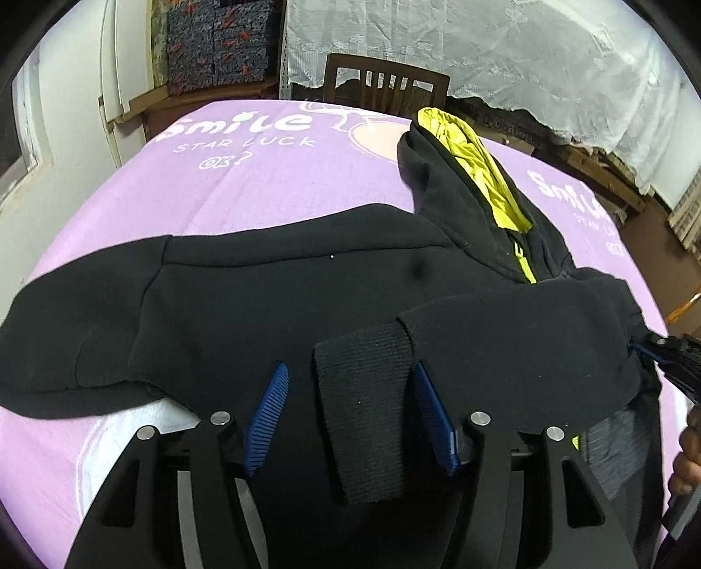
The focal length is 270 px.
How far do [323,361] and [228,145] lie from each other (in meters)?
0.307

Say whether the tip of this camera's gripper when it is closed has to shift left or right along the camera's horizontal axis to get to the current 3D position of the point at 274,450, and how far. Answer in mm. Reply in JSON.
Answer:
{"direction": "left", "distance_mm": 36}

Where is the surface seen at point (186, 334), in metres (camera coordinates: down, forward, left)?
(0.022, 0.132, 0.095)

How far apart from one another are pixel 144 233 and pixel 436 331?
9.79 inches

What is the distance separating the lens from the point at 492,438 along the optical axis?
63 millimetres

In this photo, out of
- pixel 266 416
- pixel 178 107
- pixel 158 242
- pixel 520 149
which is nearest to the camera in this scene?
pixel 266 416

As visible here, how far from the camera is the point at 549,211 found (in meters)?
0.319

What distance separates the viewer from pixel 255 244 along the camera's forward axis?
176mm

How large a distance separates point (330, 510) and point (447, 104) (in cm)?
117.5

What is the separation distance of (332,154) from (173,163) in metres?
0.204

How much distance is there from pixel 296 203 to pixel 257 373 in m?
0.157

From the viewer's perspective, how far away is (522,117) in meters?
0.732

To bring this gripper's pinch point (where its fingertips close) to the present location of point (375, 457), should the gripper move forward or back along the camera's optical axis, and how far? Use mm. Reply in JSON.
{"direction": "back", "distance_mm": 29}

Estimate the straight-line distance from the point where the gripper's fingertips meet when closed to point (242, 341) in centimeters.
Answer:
6.1

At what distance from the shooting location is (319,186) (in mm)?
247

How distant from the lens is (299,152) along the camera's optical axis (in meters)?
0.283

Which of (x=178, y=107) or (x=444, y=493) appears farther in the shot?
(x=178, y=107)

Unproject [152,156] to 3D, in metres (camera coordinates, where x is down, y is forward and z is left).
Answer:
(-0.194, 0.260, 0.279)

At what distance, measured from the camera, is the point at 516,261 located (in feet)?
0.664

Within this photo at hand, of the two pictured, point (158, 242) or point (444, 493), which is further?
point (158, 242)

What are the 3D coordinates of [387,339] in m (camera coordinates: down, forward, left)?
(0.023, 0.137, -0.018)

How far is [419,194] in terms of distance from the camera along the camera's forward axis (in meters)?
0.254

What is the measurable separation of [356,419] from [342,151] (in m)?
0.295

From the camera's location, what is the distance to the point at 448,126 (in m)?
0.309

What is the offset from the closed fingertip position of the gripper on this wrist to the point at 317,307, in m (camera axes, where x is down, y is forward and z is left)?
(-0.027, 0.026, 0.020)

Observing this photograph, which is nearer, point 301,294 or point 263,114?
point 301,294

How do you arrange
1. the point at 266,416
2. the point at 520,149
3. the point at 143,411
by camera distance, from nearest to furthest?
the point at 266,416
the point at 143,411
the point at 520,149
